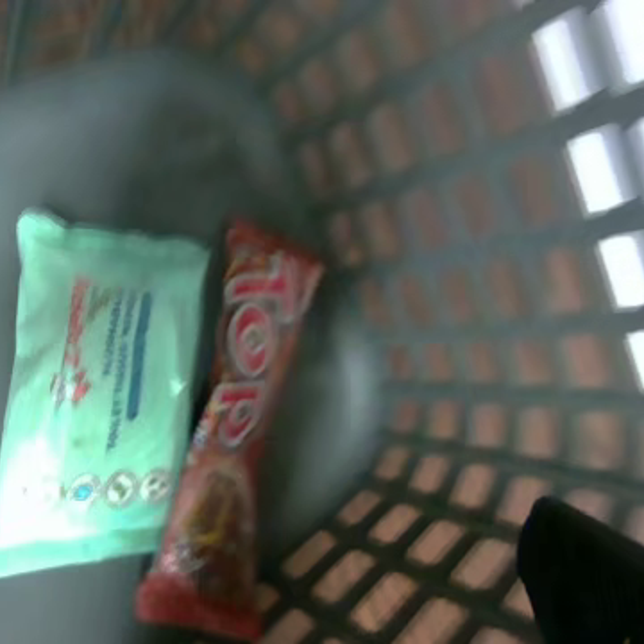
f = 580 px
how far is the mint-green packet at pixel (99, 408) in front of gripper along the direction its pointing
Roughly 11.2 centimeters.
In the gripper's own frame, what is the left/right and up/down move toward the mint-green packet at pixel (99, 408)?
Left: 5.3 centimeters, down: 5.4 centimeters.
